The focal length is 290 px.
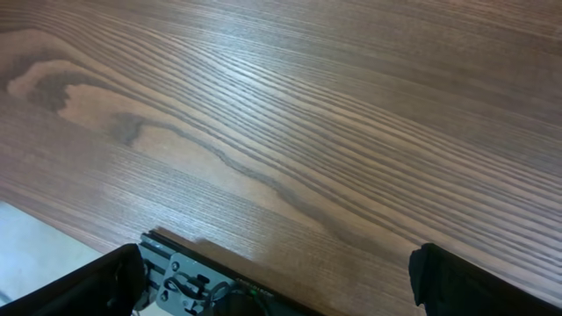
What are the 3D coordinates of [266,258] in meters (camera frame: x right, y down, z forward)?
(-0.018, 0.115, 0.327)

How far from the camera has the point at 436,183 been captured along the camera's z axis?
297 mm

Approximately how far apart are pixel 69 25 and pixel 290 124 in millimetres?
342

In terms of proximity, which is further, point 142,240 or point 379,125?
point 142,240

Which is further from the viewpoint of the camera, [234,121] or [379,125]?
[234,121]

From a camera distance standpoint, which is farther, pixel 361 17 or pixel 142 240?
pixel 142 240

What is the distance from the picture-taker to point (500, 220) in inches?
11.18

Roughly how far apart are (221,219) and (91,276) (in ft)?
0.894

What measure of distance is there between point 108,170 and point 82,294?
1.153 feet

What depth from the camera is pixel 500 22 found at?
0.290 metres

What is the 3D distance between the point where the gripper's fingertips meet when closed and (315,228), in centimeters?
23.1

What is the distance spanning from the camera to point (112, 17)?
1.240ft

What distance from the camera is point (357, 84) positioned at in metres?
0.315

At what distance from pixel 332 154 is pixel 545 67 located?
0.743ft

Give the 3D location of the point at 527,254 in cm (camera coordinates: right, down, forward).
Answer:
(24.2, 9.4, 27.9)

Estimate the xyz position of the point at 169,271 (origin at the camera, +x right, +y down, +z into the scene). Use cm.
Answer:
(-12.5, 12.6, 31.7)

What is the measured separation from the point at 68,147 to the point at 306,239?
340 millimetres

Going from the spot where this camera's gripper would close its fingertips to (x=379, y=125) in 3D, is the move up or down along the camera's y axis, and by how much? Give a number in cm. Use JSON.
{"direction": "up", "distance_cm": 7.0}

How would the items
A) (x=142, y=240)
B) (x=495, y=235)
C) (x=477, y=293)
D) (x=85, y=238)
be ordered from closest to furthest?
1. (x=477, y=293)
2. (x=495, y=235)
3. (x=142, y=240)
4. (x=85, y=238)

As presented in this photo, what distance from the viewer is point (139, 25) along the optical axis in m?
0.369

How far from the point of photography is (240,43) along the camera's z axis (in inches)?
13.48

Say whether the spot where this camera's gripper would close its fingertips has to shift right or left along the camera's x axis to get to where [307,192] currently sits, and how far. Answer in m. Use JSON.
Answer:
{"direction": "right", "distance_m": 0.030}

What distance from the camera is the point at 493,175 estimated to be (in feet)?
0.939

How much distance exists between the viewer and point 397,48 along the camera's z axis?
1.011ft

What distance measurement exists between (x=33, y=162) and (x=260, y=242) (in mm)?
339

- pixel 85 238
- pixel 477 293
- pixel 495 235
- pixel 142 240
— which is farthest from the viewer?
pixel 85 238

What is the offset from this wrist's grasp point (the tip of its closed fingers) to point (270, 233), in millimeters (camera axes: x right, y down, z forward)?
(-12, 53, 232)
